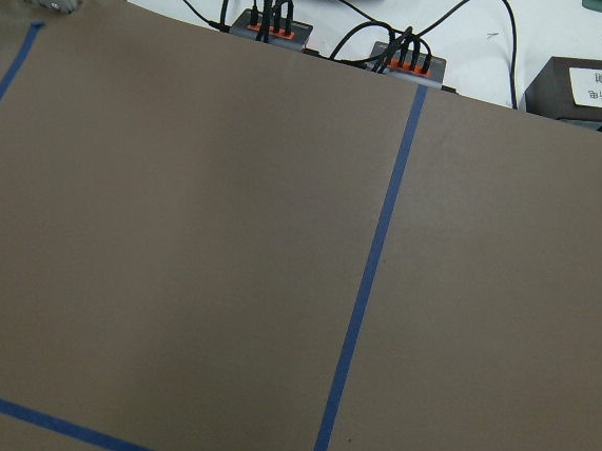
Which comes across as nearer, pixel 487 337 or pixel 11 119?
pixel 487 337

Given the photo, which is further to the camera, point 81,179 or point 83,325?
point 81,179

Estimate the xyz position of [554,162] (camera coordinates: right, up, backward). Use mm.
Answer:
(244, 61, -469)

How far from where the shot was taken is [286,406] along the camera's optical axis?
39.5cm

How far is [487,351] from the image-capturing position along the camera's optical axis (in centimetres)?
41.1

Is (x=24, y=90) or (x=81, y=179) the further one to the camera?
(x=24, y=90)

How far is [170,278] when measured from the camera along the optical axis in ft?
1.40

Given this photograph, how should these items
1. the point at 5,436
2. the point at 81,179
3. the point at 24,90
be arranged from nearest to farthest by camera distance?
the point at 5,436, the point at 81,179, the point at 24,90

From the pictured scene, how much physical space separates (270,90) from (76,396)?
329 millimetres

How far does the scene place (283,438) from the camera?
1.268 feet

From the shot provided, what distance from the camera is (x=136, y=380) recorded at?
0.40 meters

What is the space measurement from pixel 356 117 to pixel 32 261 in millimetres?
328

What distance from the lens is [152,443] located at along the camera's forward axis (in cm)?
38.4

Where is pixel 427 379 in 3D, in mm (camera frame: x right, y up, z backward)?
(105, -128, -403)

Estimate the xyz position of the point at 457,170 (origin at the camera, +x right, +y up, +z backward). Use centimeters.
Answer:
(14.9, 5.3, -46.5)

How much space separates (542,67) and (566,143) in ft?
0.66

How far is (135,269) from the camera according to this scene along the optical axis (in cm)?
43.0

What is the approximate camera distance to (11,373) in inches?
15.74

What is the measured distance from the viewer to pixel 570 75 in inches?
21.38

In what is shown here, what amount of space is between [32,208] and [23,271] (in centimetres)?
5.9

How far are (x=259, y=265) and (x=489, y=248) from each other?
20.8cm

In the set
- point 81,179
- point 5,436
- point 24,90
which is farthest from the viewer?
point 24,90

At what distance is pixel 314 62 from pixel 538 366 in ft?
1.16
